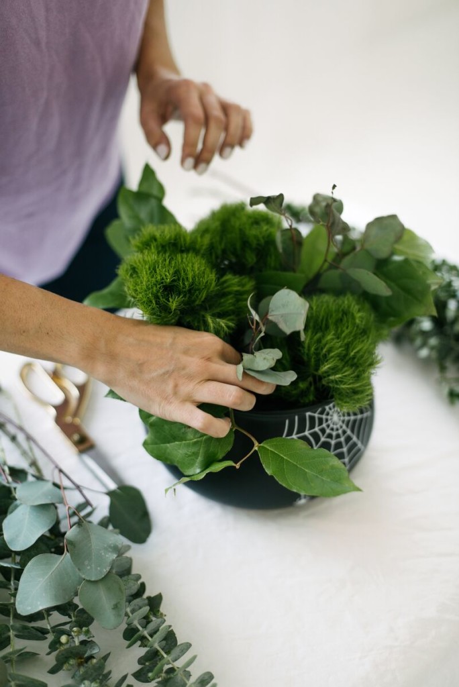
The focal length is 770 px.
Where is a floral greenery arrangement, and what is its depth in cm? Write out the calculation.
Location: (270, 311)
Opposite edges: (108, 239), (377, 358)
Size in the image = √((377 − 108)² + (358 − 239)²) = 294 px
Real size ≈ 27.2 cm
Distance = focal length × real size ÷ size in the image = 770 × 27.2 ÷ 294 = 71.2 cm
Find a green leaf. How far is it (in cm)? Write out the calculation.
Location: (305, 467)
Opposite edges: (257, 449), (360, 490)
Size in the image = √((360 − 257)² + (490 − 449)²) = 111 px
Real size ≈ 9.3 cm
Distance = focal length × real size ÷ size in the image = 770 × 9.3 ÷ 111 = 64.5 cm
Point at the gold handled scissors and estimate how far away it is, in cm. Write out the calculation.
Location: (66, 408)
Opposite edges: (34, 361), (117, 486)
Size in the image = √((117 − 34)² + (486 − 361)²) = 150 px
Real size ≈ 17.2 cm
Distance = focal length × real size ÷ size in the image = 770 × 17.2 ÷ 150 = 88.3 cm
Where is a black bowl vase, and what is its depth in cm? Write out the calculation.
Location: (284, 425)
Opposite edges: (197, 491), (372, 410)
Size in the image = √((372 − 197)² + (491 − 410)²) = 193 px
Real size ≈ 18.1 cm
Distance = focal length × real size ÷ size in the image = 770 × 18.1 ÷ 193 = 72.2 cm
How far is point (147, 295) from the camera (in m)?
0.666
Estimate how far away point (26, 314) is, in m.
0.659
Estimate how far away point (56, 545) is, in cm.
70.4
